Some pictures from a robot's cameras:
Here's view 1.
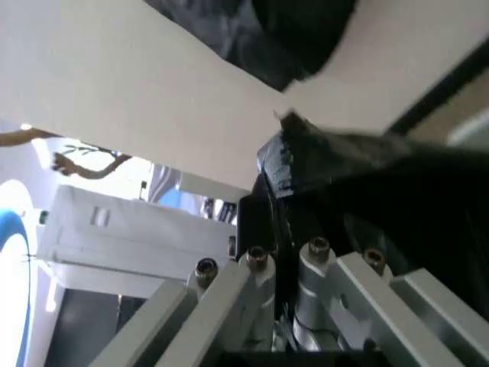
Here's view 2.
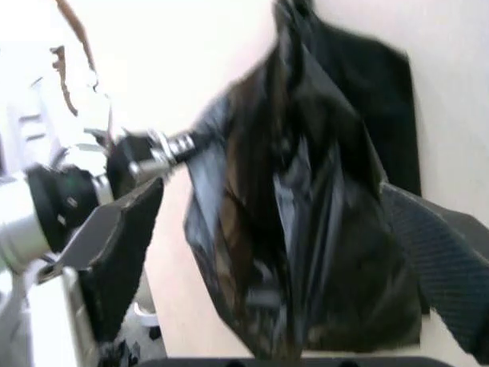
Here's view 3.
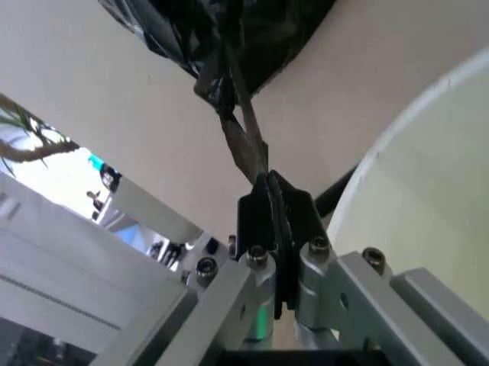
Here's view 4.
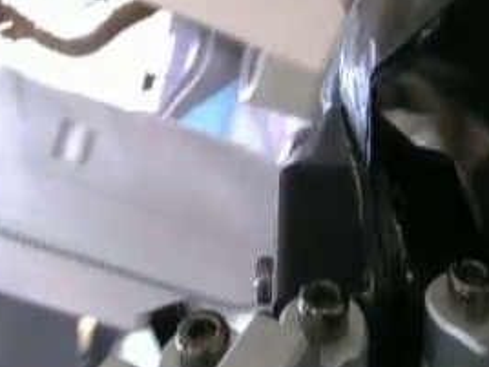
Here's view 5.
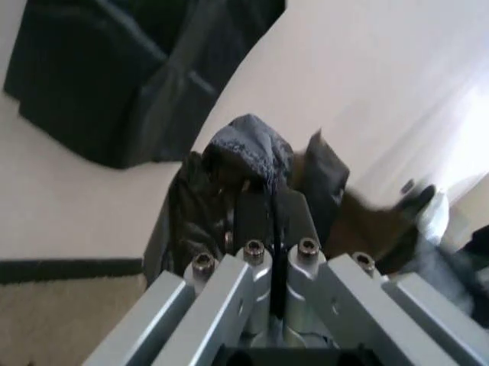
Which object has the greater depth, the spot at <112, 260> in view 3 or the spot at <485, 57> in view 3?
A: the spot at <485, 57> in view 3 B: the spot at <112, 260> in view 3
B
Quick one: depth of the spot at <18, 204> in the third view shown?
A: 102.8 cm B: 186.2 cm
A
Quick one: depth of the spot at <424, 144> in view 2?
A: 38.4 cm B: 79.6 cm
A
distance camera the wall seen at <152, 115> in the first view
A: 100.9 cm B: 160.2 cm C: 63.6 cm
C
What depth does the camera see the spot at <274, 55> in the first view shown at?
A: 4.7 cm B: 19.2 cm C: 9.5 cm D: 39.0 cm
D
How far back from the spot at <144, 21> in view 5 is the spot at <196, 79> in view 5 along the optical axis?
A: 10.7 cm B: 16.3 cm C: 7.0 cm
A
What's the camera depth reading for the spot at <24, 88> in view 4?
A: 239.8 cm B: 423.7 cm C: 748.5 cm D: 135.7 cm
D
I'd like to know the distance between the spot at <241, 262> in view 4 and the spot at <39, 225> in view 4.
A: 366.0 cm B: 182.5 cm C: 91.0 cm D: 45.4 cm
D
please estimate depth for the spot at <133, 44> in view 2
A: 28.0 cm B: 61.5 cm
B
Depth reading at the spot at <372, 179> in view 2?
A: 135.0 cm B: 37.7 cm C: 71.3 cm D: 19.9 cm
B
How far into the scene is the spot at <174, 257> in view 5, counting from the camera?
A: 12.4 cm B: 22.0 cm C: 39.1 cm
A
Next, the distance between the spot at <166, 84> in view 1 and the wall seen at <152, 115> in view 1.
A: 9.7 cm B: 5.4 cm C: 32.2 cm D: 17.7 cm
A
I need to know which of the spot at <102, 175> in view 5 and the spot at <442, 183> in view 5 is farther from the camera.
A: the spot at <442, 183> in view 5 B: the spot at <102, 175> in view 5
A
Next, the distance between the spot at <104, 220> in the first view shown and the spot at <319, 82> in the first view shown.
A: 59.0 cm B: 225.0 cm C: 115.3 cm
C
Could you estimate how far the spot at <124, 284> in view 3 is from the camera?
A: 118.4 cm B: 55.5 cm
A
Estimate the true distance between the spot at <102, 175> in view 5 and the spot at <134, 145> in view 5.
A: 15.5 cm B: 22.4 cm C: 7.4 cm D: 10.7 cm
A
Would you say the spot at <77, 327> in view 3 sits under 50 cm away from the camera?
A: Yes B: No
B
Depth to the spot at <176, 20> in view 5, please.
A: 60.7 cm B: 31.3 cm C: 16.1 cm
B
